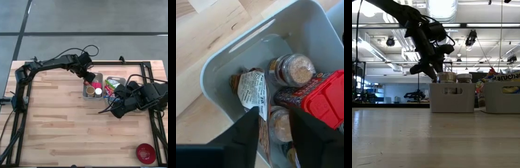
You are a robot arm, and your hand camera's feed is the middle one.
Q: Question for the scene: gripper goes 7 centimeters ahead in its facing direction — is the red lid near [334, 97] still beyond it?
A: No.
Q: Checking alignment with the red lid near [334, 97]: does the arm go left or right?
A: Right.
